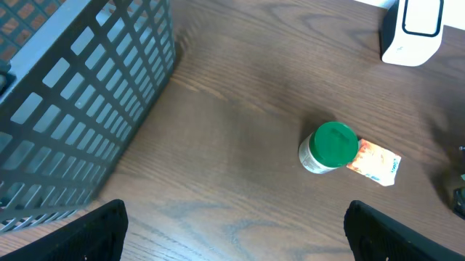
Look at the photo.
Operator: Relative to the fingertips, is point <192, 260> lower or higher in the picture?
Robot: lower
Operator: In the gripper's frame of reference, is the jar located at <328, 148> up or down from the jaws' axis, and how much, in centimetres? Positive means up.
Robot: -10.1
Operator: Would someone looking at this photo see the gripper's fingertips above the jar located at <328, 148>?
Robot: no
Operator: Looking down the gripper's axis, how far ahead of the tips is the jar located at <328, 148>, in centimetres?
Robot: 22.3
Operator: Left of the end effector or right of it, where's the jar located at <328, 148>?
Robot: right
